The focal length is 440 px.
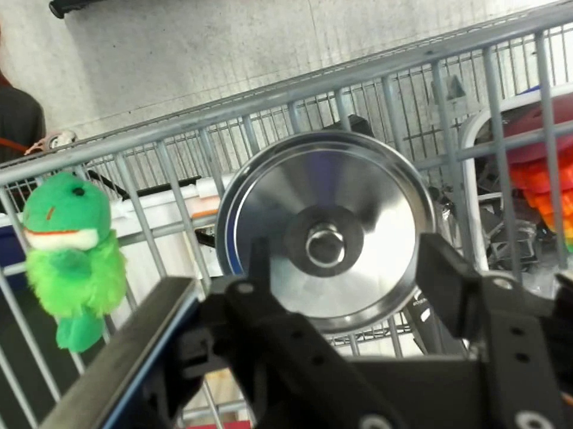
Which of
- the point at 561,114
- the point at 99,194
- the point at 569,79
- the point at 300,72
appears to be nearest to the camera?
the point at 99,194

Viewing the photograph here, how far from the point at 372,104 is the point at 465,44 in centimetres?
59.7

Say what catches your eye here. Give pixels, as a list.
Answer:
- rack [129,145]
- knob [324,245]
- small silver lid [367,196]

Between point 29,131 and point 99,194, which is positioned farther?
point 29,131

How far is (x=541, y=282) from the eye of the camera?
690 millimetres

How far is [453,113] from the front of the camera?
2.443 feet

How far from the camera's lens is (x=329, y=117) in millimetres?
786

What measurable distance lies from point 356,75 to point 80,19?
83.9 centimetres

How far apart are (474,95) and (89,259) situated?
2.358 feet

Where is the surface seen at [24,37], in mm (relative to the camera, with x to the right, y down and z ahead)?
(-521, -352, 855)

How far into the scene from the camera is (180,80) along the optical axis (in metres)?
0.874

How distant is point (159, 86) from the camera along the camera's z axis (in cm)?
87.9

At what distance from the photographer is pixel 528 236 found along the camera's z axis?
0.667 meters

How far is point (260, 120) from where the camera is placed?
0.792 m

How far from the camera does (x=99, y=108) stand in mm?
894

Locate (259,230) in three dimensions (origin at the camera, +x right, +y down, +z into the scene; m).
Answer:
(-0.012, 0.007, 0.193)

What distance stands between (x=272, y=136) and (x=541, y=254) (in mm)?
478

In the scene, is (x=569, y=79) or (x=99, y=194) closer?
(x=99, y=194)
